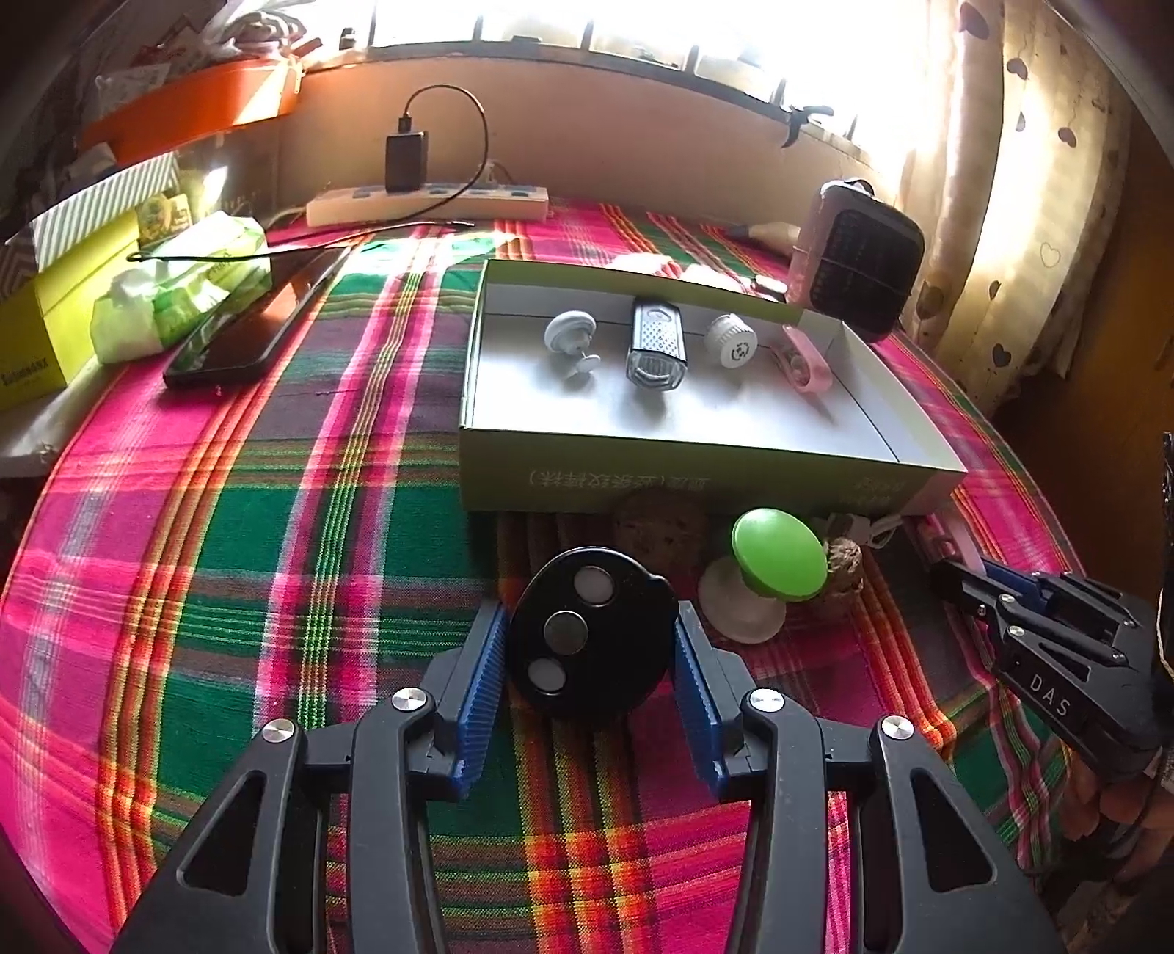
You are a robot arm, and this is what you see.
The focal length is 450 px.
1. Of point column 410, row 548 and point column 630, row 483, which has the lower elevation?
Point column 410, row 548
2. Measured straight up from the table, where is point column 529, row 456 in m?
0.030 m
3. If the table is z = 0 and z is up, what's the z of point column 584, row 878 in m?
0.000 m
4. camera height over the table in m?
0.122 m
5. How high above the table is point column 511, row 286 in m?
0.020 m
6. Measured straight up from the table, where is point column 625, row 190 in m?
0.022 m
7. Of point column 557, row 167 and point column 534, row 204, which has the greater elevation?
Point column 557, row 167
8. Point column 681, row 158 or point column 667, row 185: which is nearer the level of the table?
Point column 667, row 185
